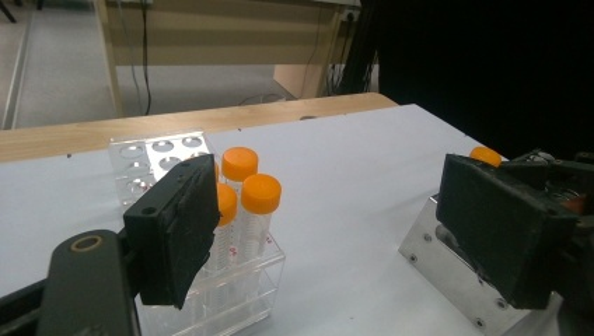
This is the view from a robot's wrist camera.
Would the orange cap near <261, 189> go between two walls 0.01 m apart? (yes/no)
No.

